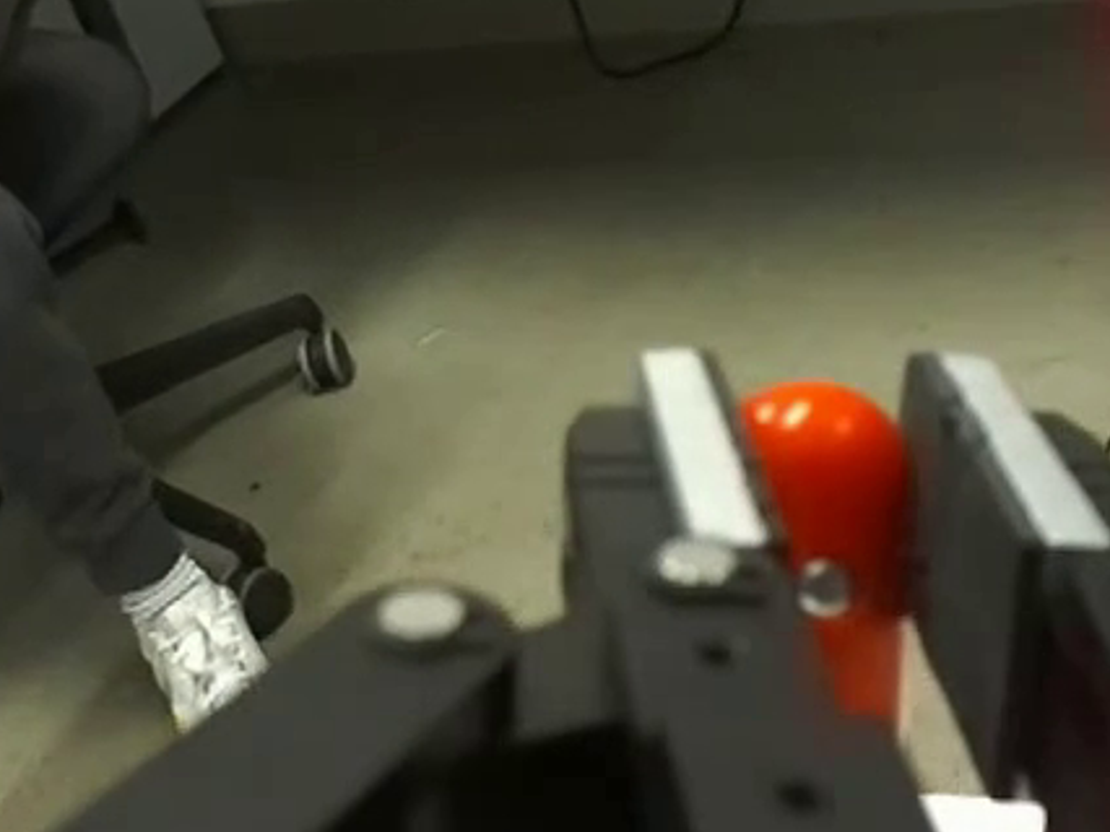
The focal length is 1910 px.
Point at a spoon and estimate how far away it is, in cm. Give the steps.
Pixel: (838, 490)
Endpoints: (804, 380), (901, 658)
Size in pixels = sqrt((901 - 804)**2 + (658 - 380)**2) = 294 px
Real size ~ 2.6 cm
Depth = focal length * real size / size in pixels = 1910 * 2.6 / 294 = 16.9 cm
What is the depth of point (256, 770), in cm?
10.7
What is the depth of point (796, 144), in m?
2.356
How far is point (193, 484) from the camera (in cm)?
216.7
